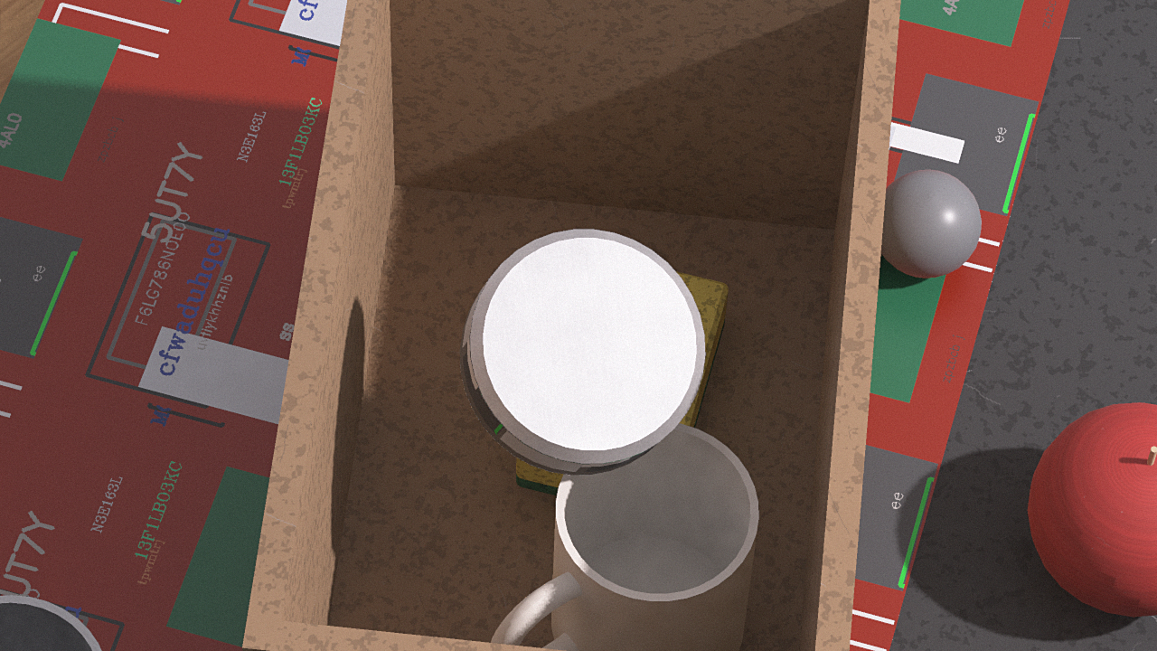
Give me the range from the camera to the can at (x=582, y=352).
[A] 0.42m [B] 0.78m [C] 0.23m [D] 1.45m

D

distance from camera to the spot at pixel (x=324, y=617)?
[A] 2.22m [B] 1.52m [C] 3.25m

B

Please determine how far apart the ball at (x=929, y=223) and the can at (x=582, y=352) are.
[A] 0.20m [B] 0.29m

A

